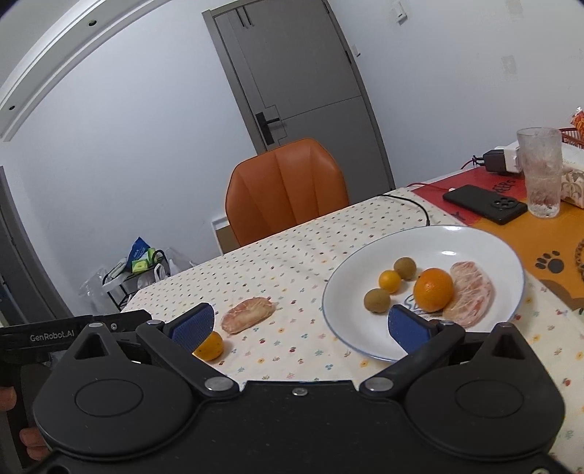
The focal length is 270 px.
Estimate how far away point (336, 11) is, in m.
1.372
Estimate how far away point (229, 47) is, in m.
1.496
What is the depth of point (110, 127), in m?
1.587
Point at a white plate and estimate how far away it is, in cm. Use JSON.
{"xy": [485, 238], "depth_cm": 24.9}
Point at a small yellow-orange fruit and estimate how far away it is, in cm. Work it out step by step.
Position in the image: (390, 280)
Opposite edges: (380, 274), (400, 287)
Span in the image = sqrt((400 - 380)^2 + (287 - 274)^2) = 24 px
Actual span: about 2.6 cm
Depth = focal length * actual span / span in the image = 270 * 2.6 / 24 = 29.2 cm
